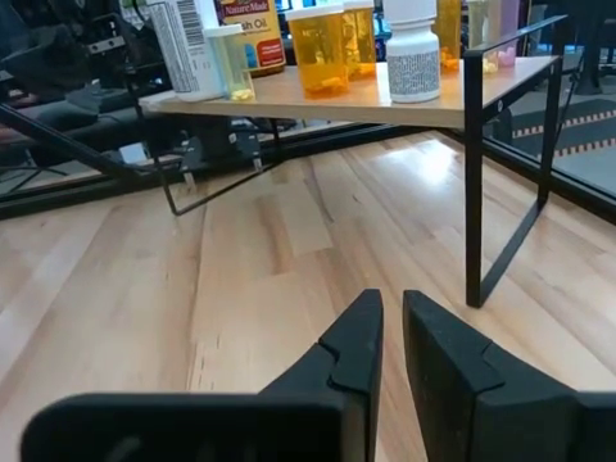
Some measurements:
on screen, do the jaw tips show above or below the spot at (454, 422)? above
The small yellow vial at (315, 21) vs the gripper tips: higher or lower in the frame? higher
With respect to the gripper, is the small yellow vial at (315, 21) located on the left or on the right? left
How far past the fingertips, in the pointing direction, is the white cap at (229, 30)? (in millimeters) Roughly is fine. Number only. 305
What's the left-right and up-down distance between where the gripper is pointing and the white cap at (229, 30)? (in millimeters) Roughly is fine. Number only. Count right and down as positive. -123, -93
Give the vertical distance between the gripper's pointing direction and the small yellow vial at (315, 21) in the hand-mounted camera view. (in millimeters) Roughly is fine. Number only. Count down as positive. -94
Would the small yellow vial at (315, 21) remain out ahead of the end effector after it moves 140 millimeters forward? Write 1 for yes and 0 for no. 1
